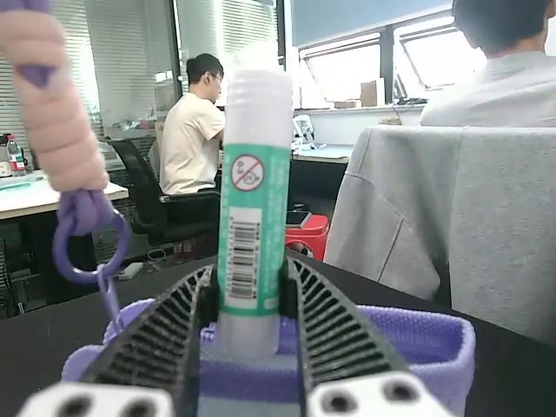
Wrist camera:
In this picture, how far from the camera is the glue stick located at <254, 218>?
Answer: 0.125 meters
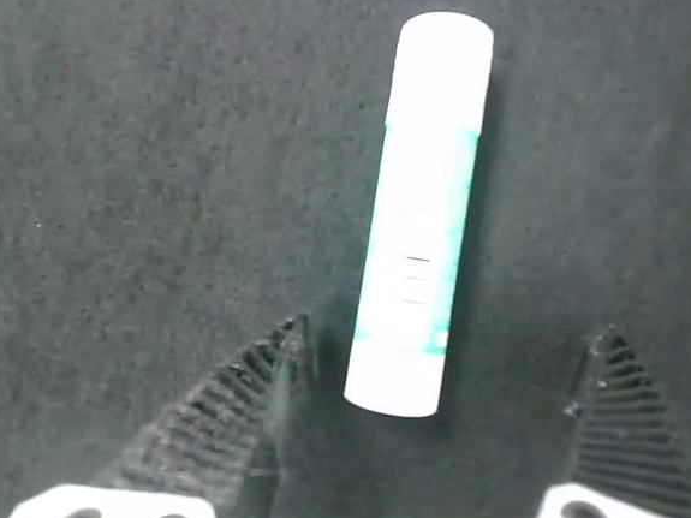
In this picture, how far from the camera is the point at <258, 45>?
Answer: 0.161 meters
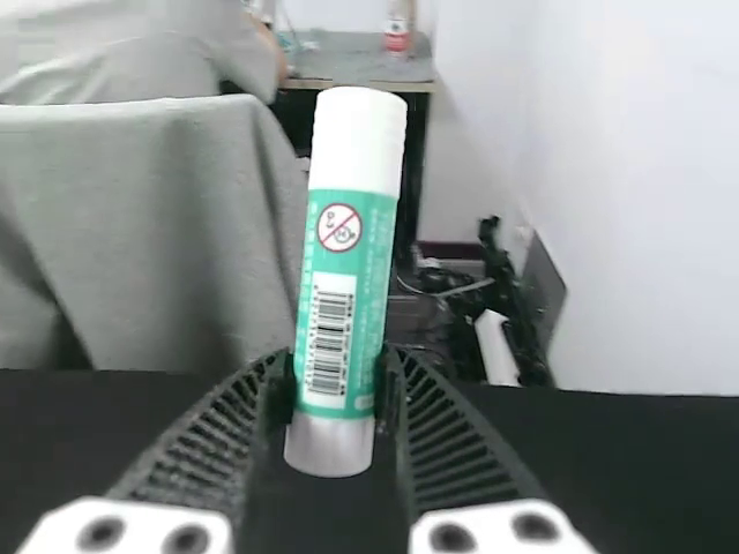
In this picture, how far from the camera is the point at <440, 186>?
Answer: 2.051 meters
